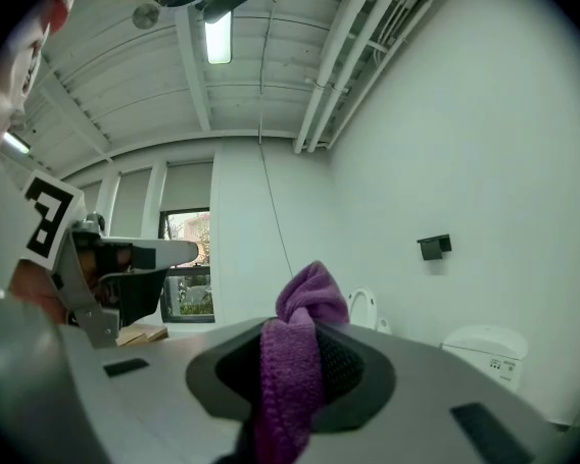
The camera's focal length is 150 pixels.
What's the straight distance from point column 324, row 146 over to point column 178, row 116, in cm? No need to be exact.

203 centimeters.

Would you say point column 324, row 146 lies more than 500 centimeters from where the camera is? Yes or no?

No.

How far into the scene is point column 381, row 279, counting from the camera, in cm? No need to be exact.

122 centimeters.

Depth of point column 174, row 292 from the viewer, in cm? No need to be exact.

159 centimeters.

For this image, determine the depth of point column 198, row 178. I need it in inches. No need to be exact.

72 inches.

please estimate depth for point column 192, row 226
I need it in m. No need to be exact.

1.78 meters.

